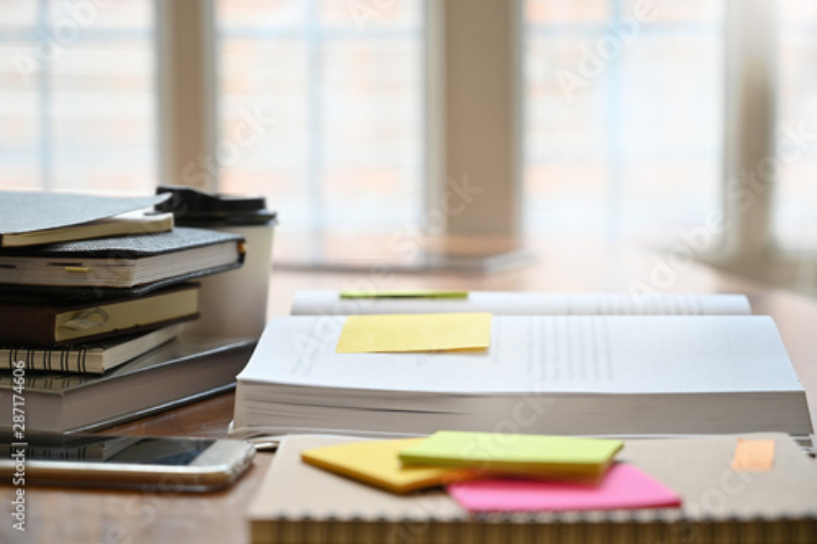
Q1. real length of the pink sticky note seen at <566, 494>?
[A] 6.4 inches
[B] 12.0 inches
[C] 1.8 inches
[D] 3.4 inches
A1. D

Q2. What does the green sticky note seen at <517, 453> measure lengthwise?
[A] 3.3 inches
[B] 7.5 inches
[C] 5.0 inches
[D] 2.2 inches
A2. A

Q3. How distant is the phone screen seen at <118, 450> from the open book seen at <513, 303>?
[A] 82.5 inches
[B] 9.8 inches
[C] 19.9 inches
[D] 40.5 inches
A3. B

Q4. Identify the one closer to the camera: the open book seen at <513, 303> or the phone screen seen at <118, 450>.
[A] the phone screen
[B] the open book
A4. A

